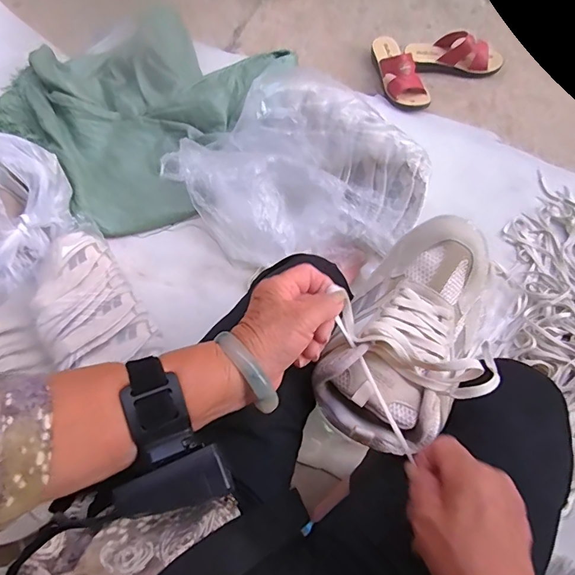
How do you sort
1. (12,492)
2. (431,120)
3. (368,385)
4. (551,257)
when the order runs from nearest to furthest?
(12,492) < (368,385) < (551,257) < (431,120)

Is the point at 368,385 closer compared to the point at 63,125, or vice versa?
the point at 368,385

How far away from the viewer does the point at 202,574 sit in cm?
25.6

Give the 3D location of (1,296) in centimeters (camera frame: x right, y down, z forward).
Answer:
(-50.1, 1.5, 76.0)

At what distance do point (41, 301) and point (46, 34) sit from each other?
1.045 m

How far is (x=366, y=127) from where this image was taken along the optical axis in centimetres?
81.1

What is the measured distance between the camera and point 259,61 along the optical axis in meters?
1.071

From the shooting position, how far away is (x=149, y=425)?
26.4 centimetres

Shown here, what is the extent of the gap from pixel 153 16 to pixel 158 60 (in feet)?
0.602

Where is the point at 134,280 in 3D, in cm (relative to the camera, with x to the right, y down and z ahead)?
(-31.3, -1.4, 88.5)

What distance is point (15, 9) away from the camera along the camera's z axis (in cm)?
124.8

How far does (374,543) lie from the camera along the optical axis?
0.373 metres

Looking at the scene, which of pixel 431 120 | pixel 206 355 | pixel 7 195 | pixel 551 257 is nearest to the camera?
pixel 206 355

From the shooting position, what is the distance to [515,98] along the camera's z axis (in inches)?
40.71

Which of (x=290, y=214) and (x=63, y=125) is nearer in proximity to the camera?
(x=290, y=214)

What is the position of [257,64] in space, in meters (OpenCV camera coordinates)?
(-0.074, -0.551, 1.071)

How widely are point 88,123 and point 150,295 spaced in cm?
46.1

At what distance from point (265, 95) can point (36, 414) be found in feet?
2.384

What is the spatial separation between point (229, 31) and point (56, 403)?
1.195 m

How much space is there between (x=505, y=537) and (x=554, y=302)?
0.684 metres

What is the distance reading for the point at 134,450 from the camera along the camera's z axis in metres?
0.273

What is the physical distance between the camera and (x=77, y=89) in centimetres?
105.2

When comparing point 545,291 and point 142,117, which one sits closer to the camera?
point 545,291
